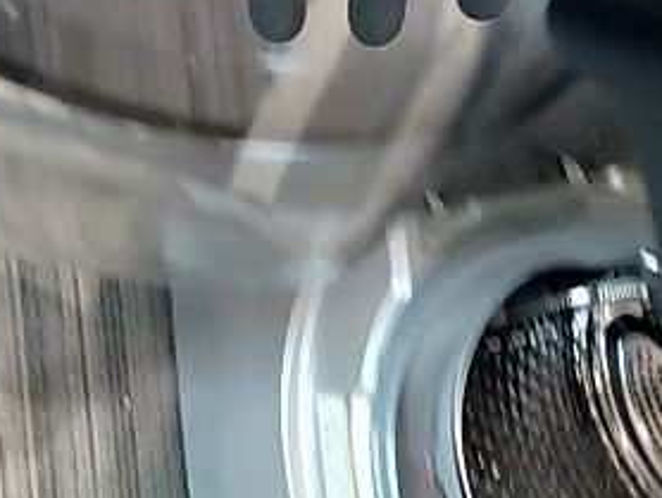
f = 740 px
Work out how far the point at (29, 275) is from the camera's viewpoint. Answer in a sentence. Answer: Measured from the camera, the point at (29, 275) is 640 mm away.
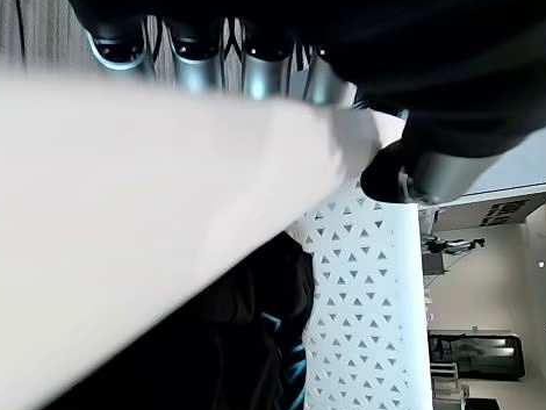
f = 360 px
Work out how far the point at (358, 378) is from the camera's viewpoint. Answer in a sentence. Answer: Measured from the camera, the point at (358, 378) is 241 mm away.
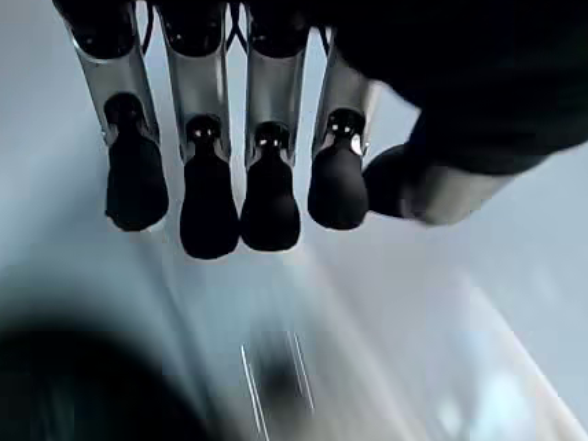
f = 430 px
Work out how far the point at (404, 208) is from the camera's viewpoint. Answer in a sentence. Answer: Measured from the camera, the point at (404, 208) is 112 mm away.
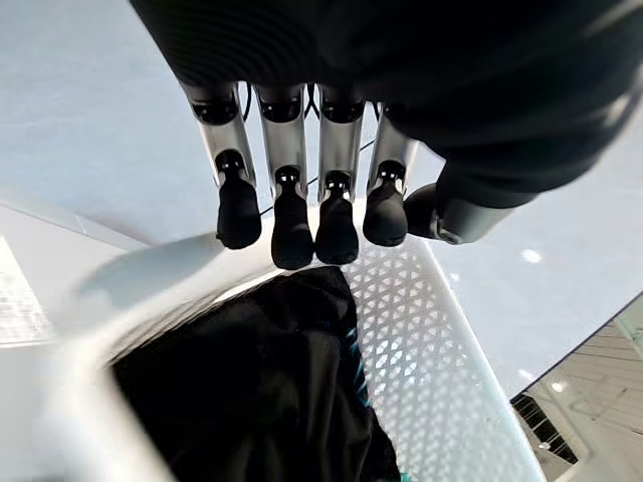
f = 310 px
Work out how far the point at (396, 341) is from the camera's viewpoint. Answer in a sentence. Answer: Measured from the camera, the point at (396, 341) is 289 mm away.
